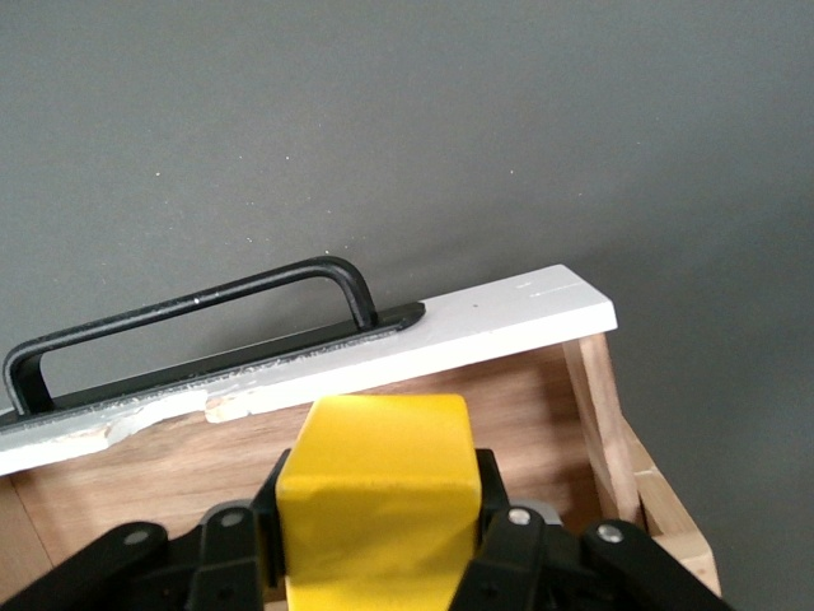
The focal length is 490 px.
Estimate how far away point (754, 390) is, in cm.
34.4
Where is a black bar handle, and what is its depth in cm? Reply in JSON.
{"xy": [23, 381], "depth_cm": 21.0}
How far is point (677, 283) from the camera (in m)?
0.33
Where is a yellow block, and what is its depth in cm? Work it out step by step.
Position in the image: (379, 480)
Opposite edges: (277, 503), (480, 503)
Apparent size = 480 - 277 = 203 px
Real size ≈ 4.9 cm
Depth = focal length · real size / apparent size = 490 · 4.9 / 203 = 11.8 cm
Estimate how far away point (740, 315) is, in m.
0.33
